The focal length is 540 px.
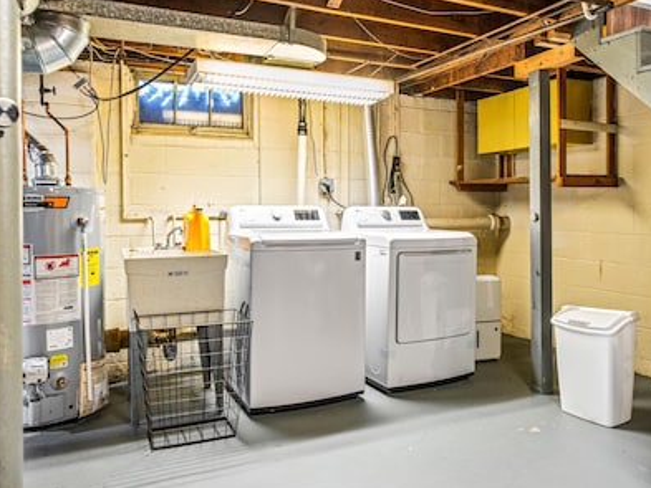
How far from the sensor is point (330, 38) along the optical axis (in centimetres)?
349

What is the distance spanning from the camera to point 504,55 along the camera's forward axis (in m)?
3.64

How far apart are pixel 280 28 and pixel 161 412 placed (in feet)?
7.69

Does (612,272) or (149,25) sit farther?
(612,272)

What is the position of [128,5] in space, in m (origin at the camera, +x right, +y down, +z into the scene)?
(-0.97, -1.18, 2.67)

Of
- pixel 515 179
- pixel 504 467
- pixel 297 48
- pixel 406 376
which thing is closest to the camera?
pixel 504 467

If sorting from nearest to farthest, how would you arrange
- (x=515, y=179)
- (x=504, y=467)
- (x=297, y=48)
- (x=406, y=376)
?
1. (x=504, y=467)
2. (x=297, y=48)
3. (x=406, y=376)
4. (x=515, y=179)

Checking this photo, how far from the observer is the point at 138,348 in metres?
3.05

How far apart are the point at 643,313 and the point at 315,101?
298 cm

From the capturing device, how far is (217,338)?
3.37m

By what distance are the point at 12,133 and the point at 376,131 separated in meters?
3.58

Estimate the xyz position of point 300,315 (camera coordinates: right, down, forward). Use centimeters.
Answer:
(-14, 42, 328)

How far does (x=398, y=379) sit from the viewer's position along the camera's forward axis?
356cm

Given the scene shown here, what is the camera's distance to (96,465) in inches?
107

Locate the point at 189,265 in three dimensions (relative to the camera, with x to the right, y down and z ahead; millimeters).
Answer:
(-749, 114, 3072)

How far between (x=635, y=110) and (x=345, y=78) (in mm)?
2144

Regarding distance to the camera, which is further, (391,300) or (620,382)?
(391,300)

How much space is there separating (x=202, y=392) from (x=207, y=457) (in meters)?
0.83

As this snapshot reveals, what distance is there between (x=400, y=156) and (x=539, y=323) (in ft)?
6.59

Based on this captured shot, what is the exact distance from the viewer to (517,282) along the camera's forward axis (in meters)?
4.96

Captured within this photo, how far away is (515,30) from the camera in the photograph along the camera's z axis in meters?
3.25

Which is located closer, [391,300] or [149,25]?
[149,25]

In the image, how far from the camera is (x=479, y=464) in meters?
2.56
